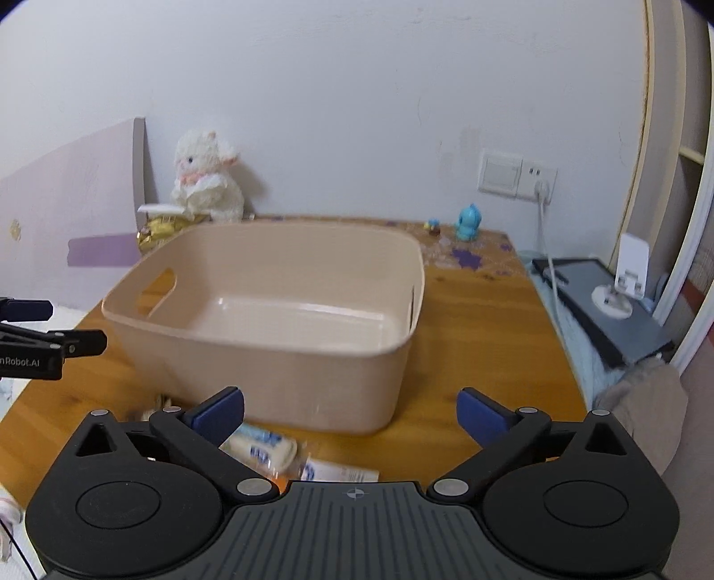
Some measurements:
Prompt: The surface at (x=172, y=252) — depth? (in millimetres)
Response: 368 mm.

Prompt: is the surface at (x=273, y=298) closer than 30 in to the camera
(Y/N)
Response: Y.

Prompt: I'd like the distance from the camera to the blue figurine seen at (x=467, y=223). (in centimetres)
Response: 61.0 cm.

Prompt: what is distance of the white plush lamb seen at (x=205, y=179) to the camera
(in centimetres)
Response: 57.8 cm.

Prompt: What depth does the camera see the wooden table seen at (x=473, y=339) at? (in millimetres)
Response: 397 mm.

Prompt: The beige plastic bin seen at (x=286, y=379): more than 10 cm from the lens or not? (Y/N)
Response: Y.

